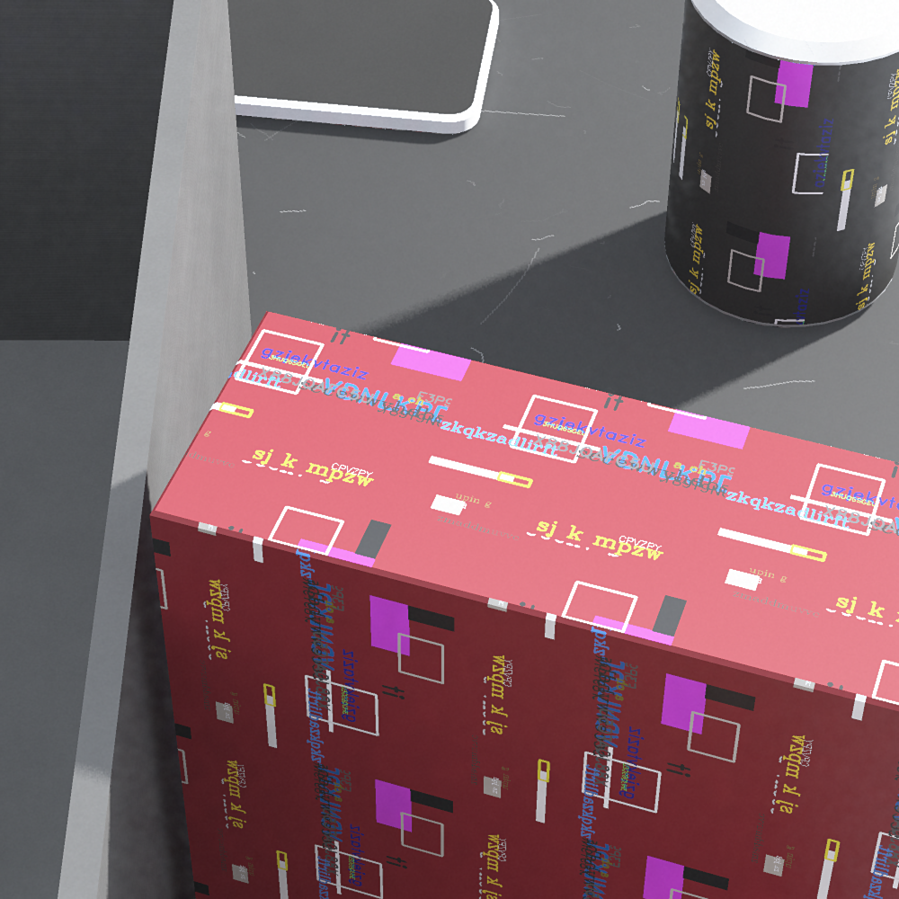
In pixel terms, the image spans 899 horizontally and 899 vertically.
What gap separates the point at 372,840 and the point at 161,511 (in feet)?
0.307

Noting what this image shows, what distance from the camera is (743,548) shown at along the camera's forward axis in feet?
1.518

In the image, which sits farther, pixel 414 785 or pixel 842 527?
pixel 414 785

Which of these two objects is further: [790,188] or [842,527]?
[790,188]

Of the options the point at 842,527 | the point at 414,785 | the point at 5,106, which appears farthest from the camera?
the point at 5,106

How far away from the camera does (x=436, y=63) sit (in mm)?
870

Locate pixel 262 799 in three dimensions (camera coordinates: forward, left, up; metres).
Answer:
(0.523, 0.039, -0.072)

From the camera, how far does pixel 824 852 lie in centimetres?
47.3

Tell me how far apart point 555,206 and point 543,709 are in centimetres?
38.3

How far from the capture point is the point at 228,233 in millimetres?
705

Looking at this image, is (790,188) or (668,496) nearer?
(668,496)

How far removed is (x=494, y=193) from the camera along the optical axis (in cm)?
83.5

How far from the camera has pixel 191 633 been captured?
1.609ft

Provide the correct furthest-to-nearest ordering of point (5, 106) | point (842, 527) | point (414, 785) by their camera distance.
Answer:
point (5, 106) → point (414, 785) → point (842, 527)

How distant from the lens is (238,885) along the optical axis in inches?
21.63

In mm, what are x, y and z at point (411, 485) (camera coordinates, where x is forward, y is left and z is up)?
(473, 7, -7)

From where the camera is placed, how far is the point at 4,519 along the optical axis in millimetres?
730

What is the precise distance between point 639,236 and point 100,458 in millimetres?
194

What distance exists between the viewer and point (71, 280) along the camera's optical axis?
76.4 cm

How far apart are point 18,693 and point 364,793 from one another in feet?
0.666

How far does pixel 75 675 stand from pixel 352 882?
17.9cm

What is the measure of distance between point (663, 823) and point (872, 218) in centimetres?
32.4

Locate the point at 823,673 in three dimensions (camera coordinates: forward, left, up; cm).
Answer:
(44.3, -6.5, -3.9)
